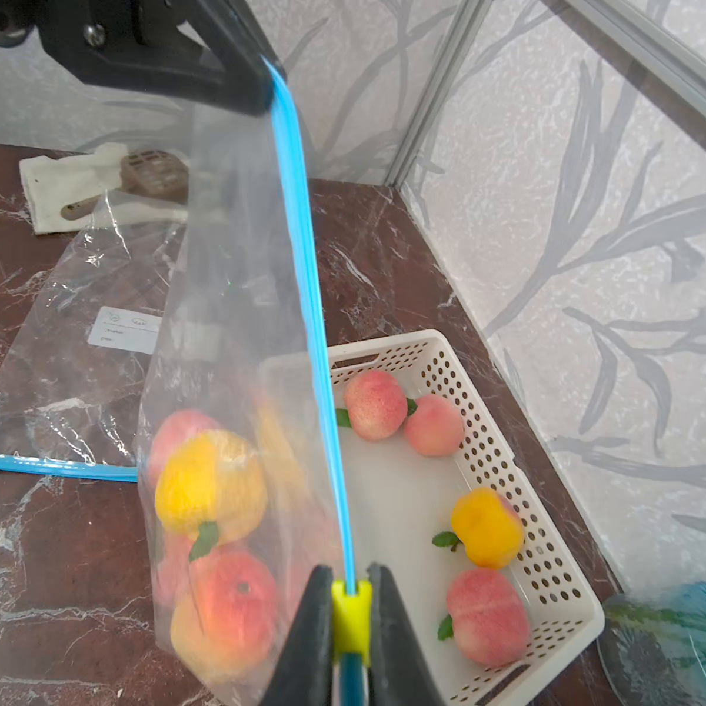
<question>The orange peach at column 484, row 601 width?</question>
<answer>Around 7.0 cm across.</answer>
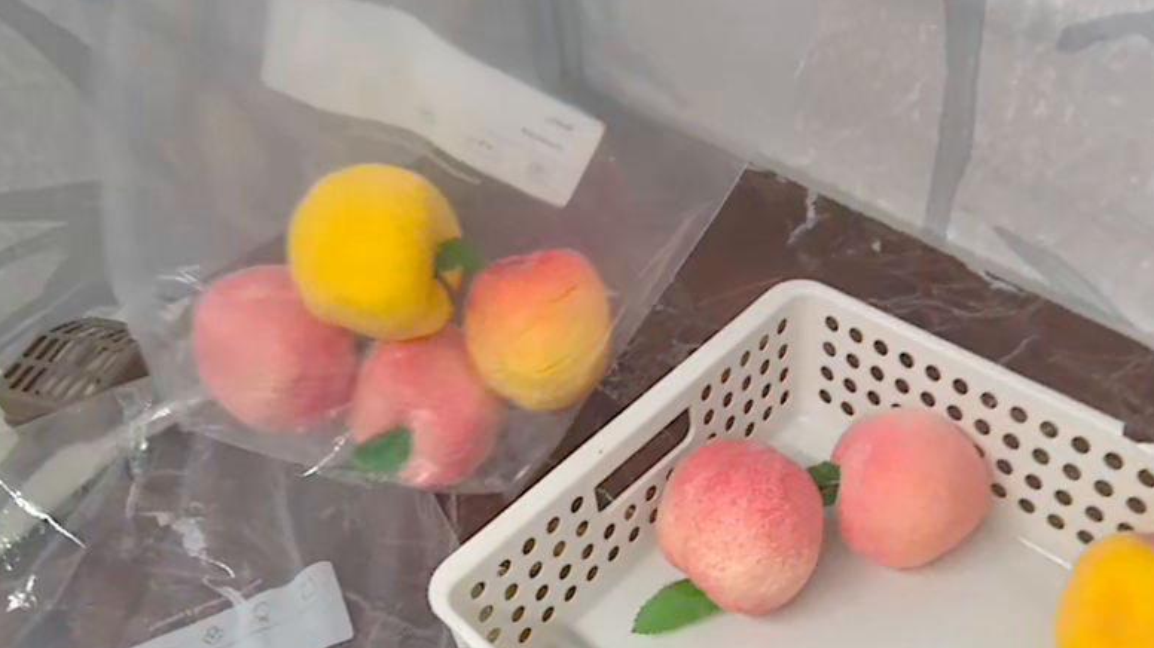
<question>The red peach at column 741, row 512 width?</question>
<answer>Around 7.5 cm across.</answer>
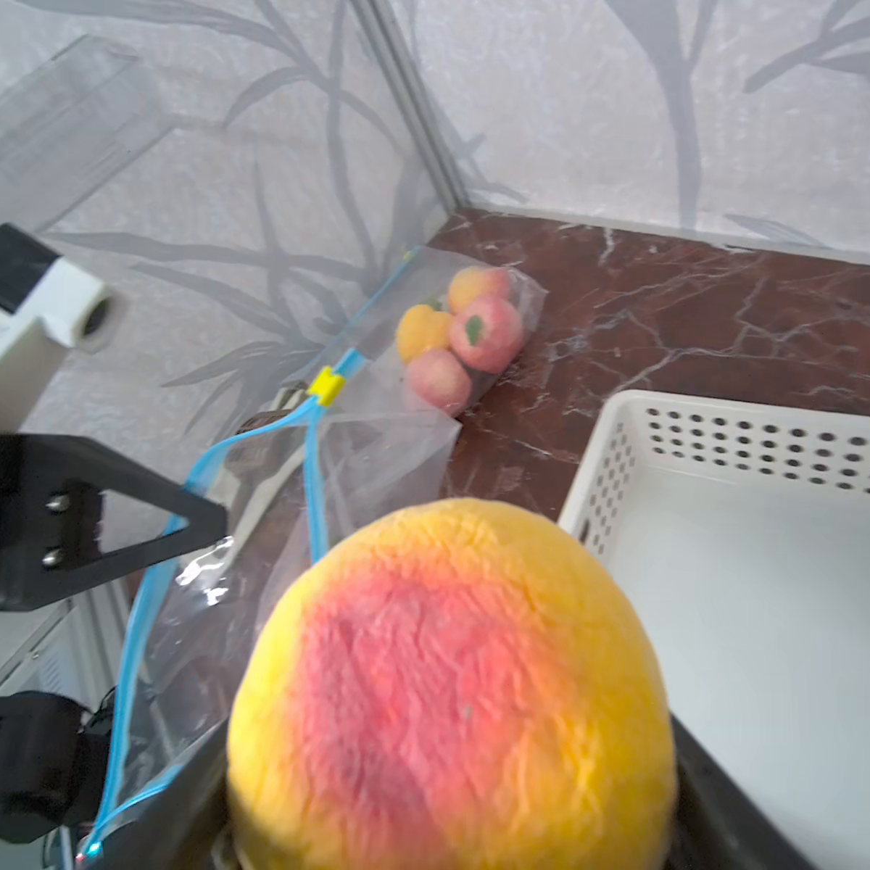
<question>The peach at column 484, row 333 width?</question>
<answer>Around 7.2 cm across.</answer>
